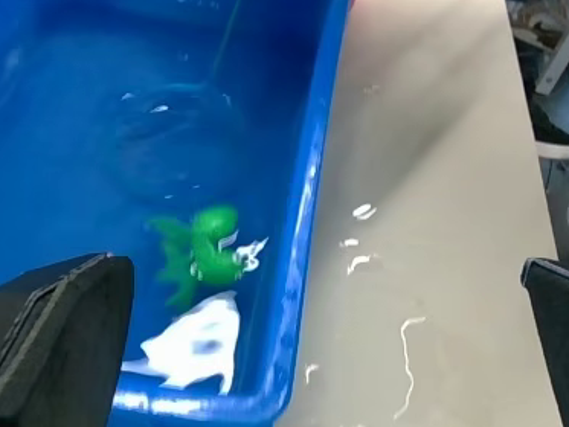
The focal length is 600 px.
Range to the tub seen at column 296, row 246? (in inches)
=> 8.0 in
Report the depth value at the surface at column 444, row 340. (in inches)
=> 10.3 in
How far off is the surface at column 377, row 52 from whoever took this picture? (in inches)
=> 16.1 in
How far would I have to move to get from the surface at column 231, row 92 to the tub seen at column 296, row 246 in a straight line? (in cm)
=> 16.1 cm
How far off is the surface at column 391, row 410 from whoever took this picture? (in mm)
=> 238 mm
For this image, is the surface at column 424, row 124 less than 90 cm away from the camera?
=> yes
